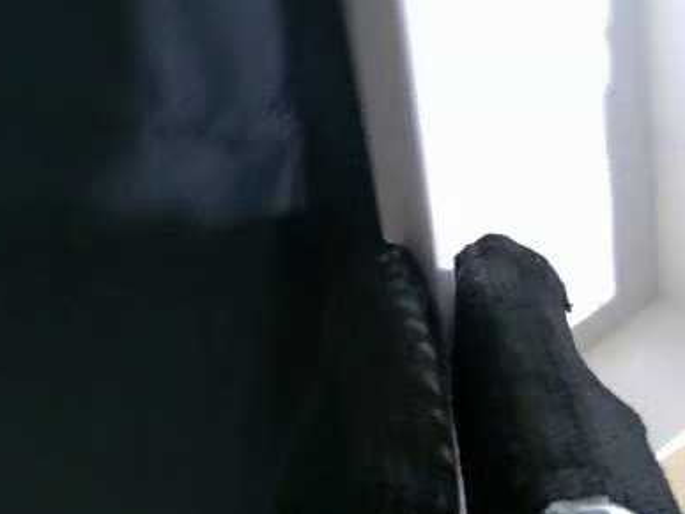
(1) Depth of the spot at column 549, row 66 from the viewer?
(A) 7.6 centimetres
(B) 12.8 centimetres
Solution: (B) 12.8 centimetres
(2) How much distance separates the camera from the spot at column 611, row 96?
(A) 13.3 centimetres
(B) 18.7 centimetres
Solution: (A) 13.3 centimetres
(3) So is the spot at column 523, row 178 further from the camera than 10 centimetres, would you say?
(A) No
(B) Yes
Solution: (B) Yes
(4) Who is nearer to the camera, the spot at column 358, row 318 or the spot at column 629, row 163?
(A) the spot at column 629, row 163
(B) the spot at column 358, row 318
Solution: (B) the spot at column 358, row 318
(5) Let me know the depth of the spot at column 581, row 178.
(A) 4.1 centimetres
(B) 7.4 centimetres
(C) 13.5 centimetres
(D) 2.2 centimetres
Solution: (C) 13.5 centimetres
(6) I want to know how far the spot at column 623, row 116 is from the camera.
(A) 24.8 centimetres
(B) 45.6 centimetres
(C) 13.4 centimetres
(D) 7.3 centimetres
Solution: (C) 13.4 centimetres
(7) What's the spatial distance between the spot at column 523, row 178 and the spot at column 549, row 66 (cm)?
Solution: 2.0 centimetres
